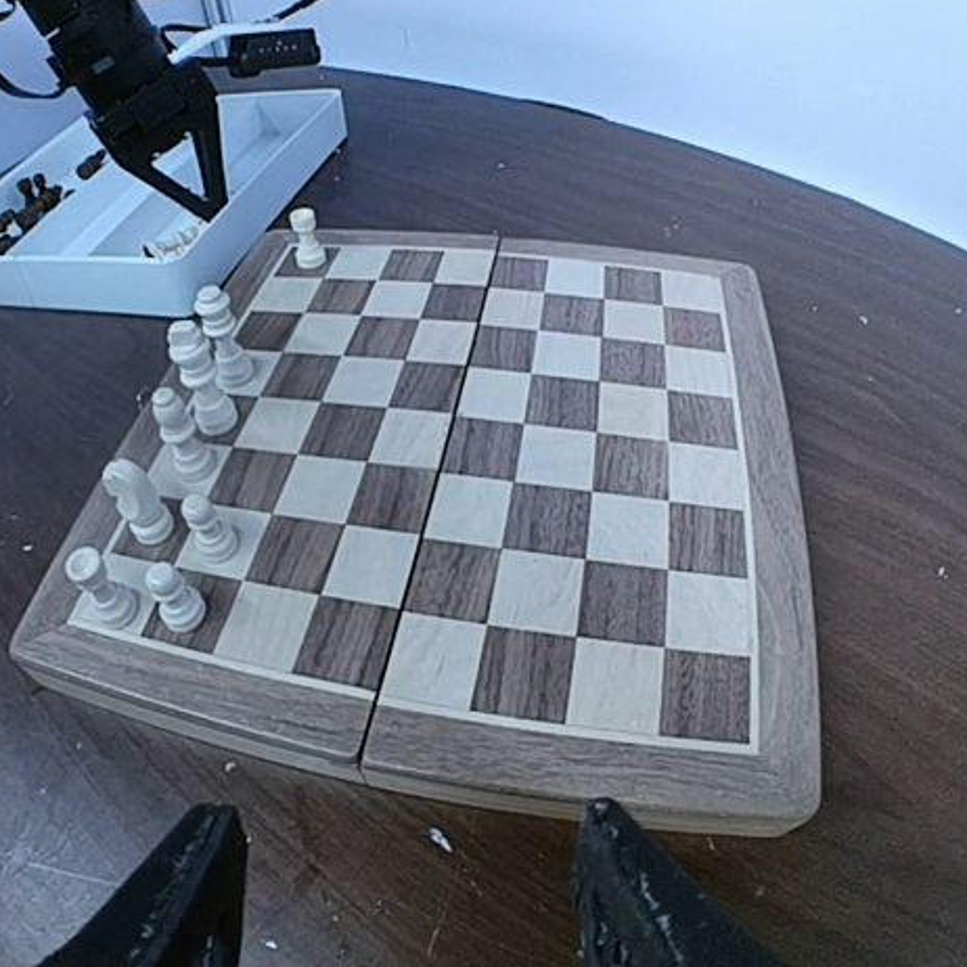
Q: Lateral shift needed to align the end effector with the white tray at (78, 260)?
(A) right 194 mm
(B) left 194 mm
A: (B) left 194 mm
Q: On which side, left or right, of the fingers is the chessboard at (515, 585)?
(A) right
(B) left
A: (A) right
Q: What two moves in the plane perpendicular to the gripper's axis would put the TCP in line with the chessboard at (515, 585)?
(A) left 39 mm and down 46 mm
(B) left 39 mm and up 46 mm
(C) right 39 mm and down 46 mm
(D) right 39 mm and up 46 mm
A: (C) right 39 mm and down 46 mm
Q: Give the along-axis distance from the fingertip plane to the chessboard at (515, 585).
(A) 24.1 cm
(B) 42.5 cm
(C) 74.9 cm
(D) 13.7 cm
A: (D) 13.7 cm
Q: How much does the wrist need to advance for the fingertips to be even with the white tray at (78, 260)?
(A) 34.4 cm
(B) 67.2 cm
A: (A) 34.4 cm
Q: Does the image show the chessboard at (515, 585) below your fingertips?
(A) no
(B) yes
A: (A) no
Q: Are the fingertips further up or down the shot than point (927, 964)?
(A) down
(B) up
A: (B) up
